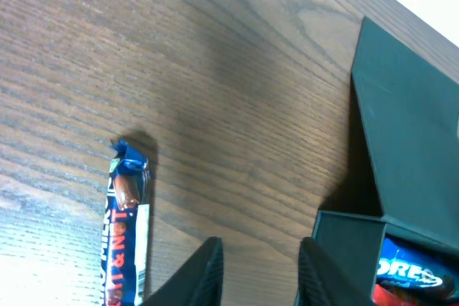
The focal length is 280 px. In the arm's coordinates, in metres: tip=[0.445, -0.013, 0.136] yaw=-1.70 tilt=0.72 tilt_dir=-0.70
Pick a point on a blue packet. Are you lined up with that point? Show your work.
Blue packet: at (125, 232)
Going straight down, the gripper lands at: (179, 215)
Error right in the picture ≈ -0.039 m
Error up in the picture ≈ -0.008 m
Picture right, in the arm's axes = (cos(yaw), sin(yaw)) = (cos(-1.70), sin(-1.70)) = (-0.129, -0.992)
Picture up, in the arm's axes = (-sin(yaw), cos(yaw)) = (0.992, -0.129)
Move = error right · picture right + error up · picture up = -0.039 · (-0.129, -0.992) + (-0.008) · (0.992, -0.129) = (-0.003, 0.040) m
New position = tip + move = (0.445, -0.013) + (-0.003, 0.040) = (0.442, 0.027) m
Length of the move = √((-0.003)² + 0.040²) = 0.040 m
Lined up (within 0.02 m)? 0.040 ≥ 0.02, so no
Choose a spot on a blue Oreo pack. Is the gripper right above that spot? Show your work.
Blue Oreo pack: at (410, 270)
Going straight down, the gripper lands at: (179, 215)
Error right in the picture ≈ 0.212 m
Error up in the picture ≈ -0.055 m
Picture right, in the arm's axes = (cos(yaw), sin(yaw)) = (cos(-1.70), sin(-1.70)) = (-0.129, -0.992)
Picture up, in the arm's axes = (-sin(yaw), cos(yaw)) = (0.992, -0.129)
Move = error right · picture right + error up · picture up = 0.212 · (-0.129, -0.992) + (-0.055) · (0.992, -0.129) = (-0.082, -0.203) m
New position = tip + move = (0.445, -0.013) + (-0.082, -0.203) = (0.363, -0.216) m
Length of the move = √((-0.082)² + (-0.203)²) = 0.219 m
Lined up (within 0.02 m)? 0.219 ≥ 0.02, so no
